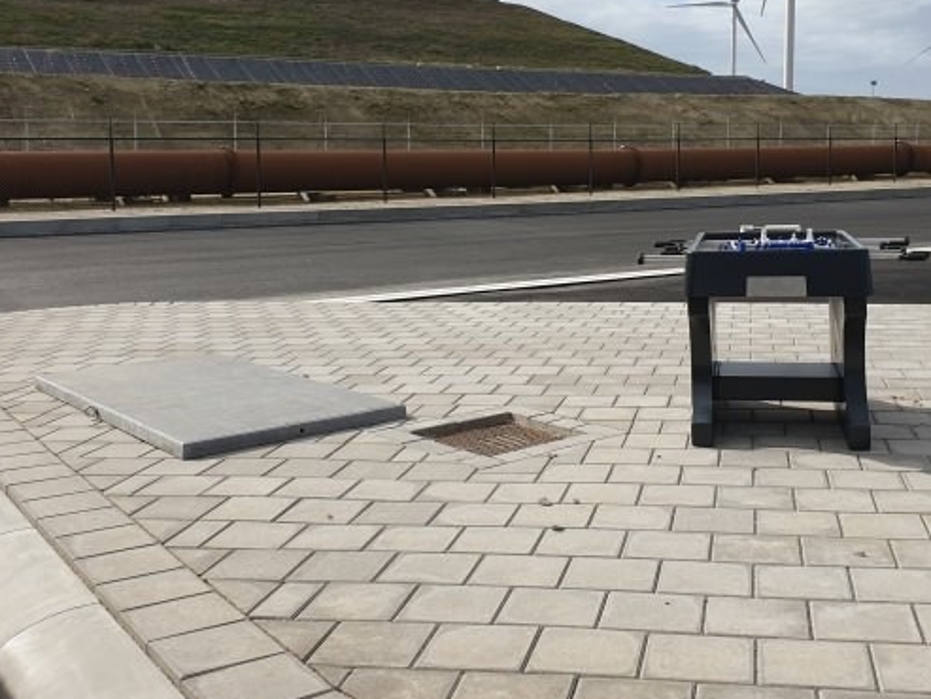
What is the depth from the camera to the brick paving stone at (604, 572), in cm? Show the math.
Opposite edges: (565, 573), (656, 576)
Real span parallel to the image plane ≈ 29.4 cm
Span in pixels = √((656 - 565)² + (576 - 573)²) = 91 px
Focal length ≈ 1110 px
Distance = focal length × real span / span in pixels = 1110 × 29.4 / 91 = 358.6 cm
